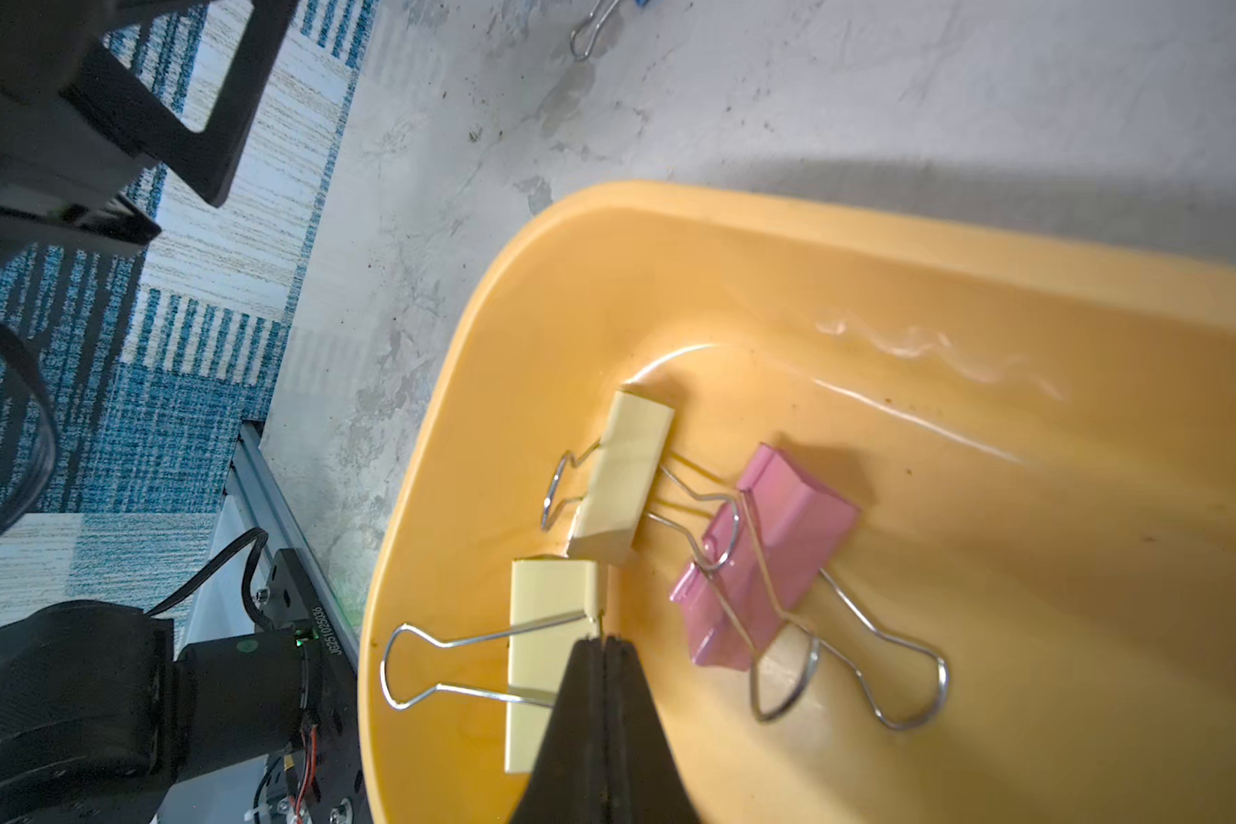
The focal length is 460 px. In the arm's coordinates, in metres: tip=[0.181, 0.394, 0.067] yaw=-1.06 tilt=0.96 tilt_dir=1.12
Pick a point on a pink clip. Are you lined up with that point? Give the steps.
Pink clip: pixel (805, 518)
Spot straight below the gripper: (693, 644)
Error right in the picture ≈ 0.031 m
Error up in the picture ≈ 0.029 m
Picture right, in the arm's axes = (cos(yaw), sin(yaw)) = (cos(-1.06), sin(-1.06)) = (0.489, -0.872)
Picture up, in the arm's axes = (-sin(yaw), cos(yaw)) = (0.872, 0.489)
Move = error right × picture right + error up × picture up = 0.031 × (0.489, -0.872) + 0.029 × (0.872, 0.489) = (0.040, -0.013) m
Goal = tip + move = (0.181, 0.394) + (0.040, -0.013) = (0.221, 0.381) m
Length of the move = √(0.040² + (-0.013)²) = 0.042 m
Lined up (within 0.02 m)? 0.042 ≥ 0.02, so no
